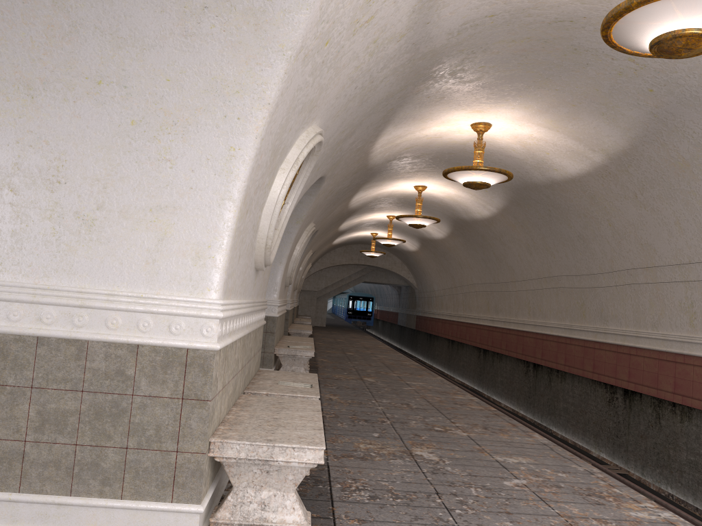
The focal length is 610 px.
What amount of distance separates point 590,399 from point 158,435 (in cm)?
967

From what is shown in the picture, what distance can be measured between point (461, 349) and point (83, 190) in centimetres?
1835

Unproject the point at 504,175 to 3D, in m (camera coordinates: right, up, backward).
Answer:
(2.15, 1.23, -8.52)

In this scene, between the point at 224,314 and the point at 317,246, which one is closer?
the point at 224,314

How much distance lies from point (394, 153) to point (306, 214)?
201 centimetres

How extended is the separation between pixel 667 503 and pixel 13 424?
726 cm

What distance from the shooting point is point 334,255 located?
2785 centimetres

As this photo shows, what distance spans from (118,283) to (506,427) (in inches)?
204

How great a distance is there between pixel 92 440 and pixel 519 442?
4.46m

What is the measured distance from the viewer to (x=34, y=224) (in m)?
3.11

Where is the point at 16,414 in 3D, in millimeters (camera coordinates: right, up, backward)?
(-1677, -757, -3044)

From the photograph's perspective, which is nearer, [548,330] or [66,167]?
[66,167]

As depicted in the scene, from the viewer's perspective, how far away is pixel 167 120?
9.98 ft

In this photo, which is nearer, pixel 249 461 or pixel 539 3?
pixel 249 461

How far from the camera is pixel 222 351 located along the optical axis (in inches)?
133

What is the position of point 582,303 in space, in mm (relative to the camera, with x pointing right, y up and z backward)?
(4321, -762, -11354)

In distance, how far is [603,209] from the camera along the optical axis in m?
9.46

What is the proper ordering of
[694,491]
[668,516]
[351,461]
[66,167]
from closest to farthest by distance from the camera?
[66,167] → [668,516] → [351,461] → [694,491]

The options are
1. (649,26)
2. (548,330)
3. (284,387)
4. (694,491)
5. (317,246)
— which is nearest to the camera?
(649,26)

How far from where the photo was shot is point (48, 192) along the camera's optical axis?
310cm

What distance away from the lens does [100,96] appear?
9.81ft

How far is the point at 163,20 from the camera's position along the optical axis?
2782mm

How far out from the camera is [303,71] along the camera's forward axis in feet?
10.8
